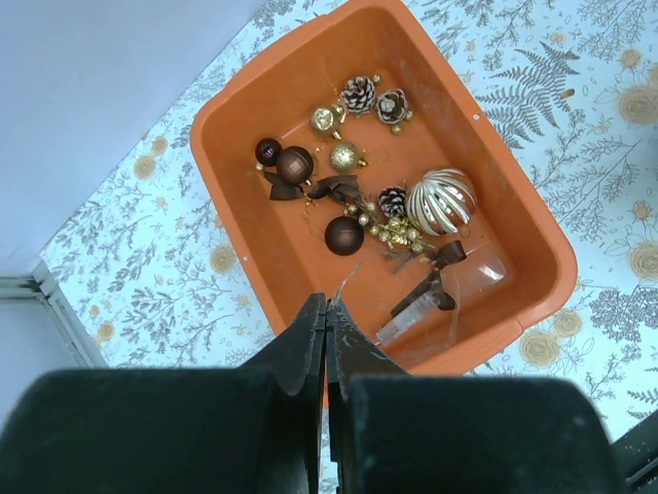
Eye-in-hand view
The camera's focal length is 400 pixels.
Need depth of the brown ribbon near (446, 303) from the camera. Give it in inches. Digits only.
18.0
Say which is more distant from the camera: the striped gold ball near (440, 201) or point (146, 252).
point (146, 252)
I need the actual distance from the brown ribbon near (446, 303) to point (155, 152), not the on-screen one. Give it in inches. Digits only.
18.8
